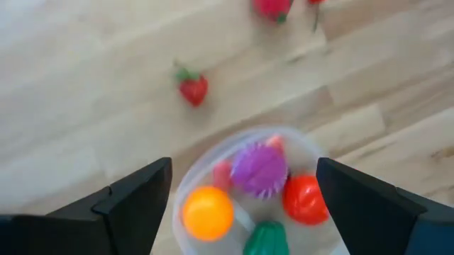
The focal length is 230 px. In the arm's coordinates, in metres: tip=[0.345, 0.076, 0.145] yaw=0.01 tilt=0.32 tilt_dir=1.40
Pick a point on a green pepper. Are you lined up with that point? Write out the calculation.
Green pepper: at (268, 238)
Going straight down, the gripper lands at: (230, 141)
Error right in the image ≈ 0.041 m
Error up in the image ≈ -0.107 m
Image right, in the arm's axes = (cos(yaw), sin(yaw)) = (cos(0.01), sin(0.01)) = (1.000, 0.010)
Image up, in the arm's axes = (-sin(yaw), cos(yaw)) = (-0.010, 1.000)
Move = error right × image right + error up × image up = 0.041 × (1.000, 0.010) + (-0.107) × (-0.010, 1.000) = (0.042, -0.107) m
New position = tip + move = (0.345, 0.076) + (0.042, -0.107) = (0.387, -0.031) m
Distance to move = √(0.042² + (-0.107)²) = 0.115 m
Lined up (within 0.02 m)? 0.115 ≥ 0.02, so no
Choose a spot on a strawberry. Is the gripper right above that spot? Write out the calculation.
Strawberry: at (193, 88)
Going straight down, the gripper lands at: (230, 141)
Error right in the image ≈ -0.039 m
Error up in the image ≈ 0.058 m
Image right, in the arm's axes = (cos(yaw), sin(yaw)) = (cos(0.01), sin(0.01)) = (1.000, 0.010)
Image up, in the arm's axes = (-sin(yaw), cos(yaw)) = (-0.010, 1.000)
Move = error right × image right + error up × image up = -0.039 × (1.000, 0.010) + 0.058 × (-0.010, 1.000) = (-0.040, 0.058) m
New position = tip + move = (0.345, 0.076) + (-0.040, 0.058) = (0.305, 0.134) m
Distance to move = √((-0.040)² + 0.058²) = 0.070 m
Lined up (within 0.02 m)? 0.070 ≥ 0.02, so no
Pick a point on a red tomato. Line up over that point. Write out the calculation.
Red tomato: at (305, 200)
Going straight down, the gripper lands at: (230, 141)
Error right in the image ≈ 0.069 m
Error up in the image ≈ -0.054 m
Image right, in the arm's axes = (cos(yaw), sin(yaw)) = (cos(0.01), sin(0.01)) = (1.000, 0.010)
Image up, in the arm's axes = (-sin(yaw), cos(yaw)) = (-0.010, 1.000)
Move = error right × image right + error up × image up = 0.069 × (1.000, 0.010) + (-0.054) × (-0.010, 1.000) = (0.070, -0.053) m
New position = tip + move = (0.345, 0.076) + (0.070, -0.053) = (0.415, 0.023) m
Distance to move = √(0.070² + (-0.053)²) = 0.088 m
Lined up already (within 0.02 m)? 0.088 ≥ 0.02, so no
